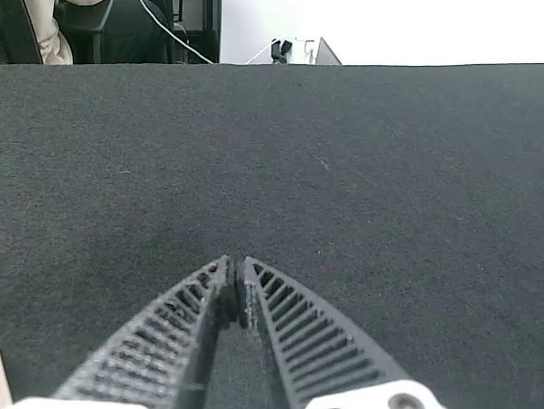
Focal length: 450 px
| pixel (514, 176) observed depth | 360mm. |
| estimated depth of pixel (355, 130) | 386mm. |
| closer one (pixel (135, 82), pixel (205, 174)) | Pixel (205, 174). |
